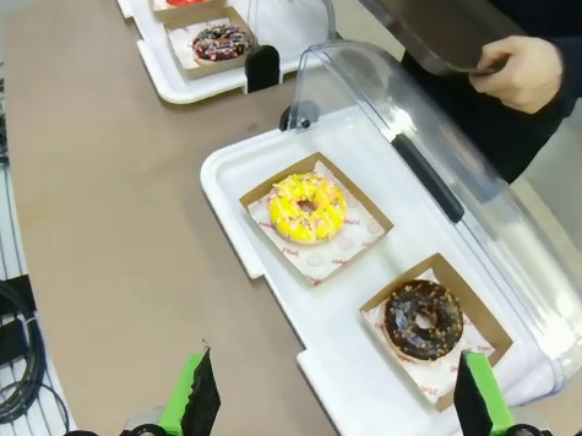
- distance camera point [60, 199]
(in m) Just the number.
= 0.548
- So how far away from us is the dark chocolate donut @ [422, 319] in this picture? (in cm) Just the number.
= 46.8
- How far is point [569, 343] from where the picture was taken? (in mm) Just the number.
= 304
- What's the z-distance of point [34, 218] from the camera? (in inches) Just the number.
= 20.8
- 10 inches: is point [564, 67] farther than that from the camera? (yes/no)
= yes
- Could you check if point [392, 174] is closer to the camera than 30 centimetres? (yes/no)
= no
